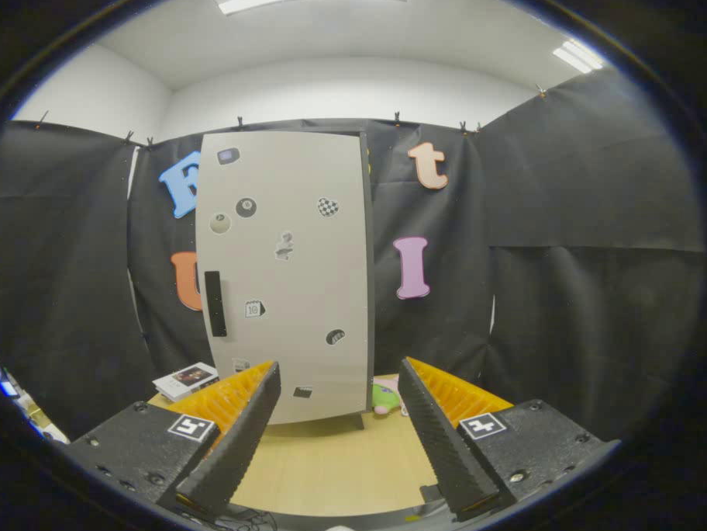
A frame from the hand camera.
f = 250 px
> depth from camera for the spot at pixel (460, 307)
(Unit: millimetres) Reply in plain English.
1248 millimetres from the camera.
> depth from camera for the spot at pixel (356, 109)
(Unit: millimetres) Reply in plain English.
1254 millimetres from the camera.
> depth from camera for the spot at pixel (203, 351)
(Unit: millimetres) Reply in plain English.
1096 millimetres from the camera.
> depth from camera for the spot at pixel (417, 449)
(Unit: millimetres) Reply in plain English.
515 millimetres from the camera.
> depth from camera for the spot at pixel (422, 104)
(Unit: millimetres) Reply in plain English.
1259 millimetres from the camera.
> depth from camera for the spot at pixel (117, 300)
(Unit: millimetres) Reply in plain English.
902 millimetres from the camera.
